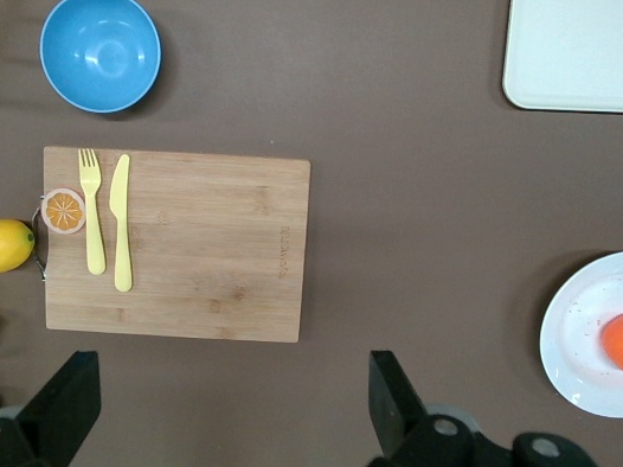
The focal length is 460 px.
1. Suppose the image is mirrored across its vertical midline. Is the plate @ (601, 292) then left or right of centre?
Left
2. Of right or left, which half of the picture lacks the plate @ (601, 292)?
Left
